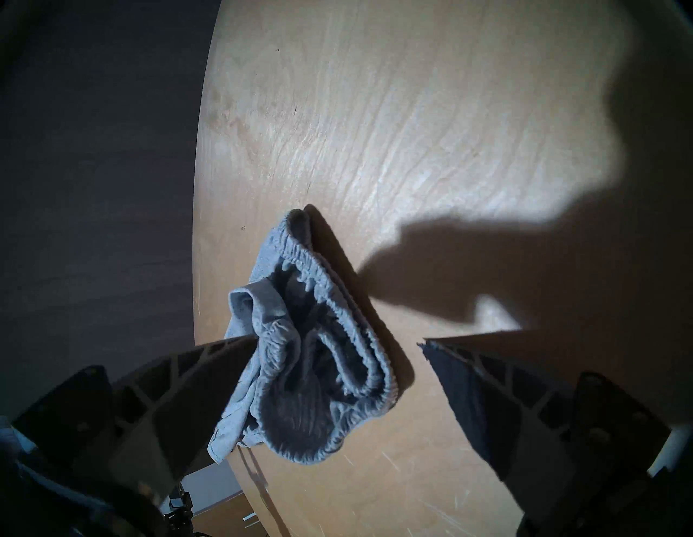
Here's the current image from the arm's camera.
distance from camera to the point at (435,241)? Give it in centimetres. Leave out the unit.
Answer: 10.8
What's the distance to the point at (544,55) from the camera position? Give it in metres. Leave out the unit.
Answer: 0.065
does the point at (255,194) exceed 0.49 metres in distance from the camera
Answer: No.
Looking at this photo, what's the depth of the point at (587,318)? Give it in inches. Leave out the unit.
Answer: 2.8
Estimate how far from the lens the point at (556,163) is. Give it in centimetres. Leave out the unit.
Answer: 7.2
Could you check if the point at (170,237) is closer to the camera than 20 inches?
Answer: No.
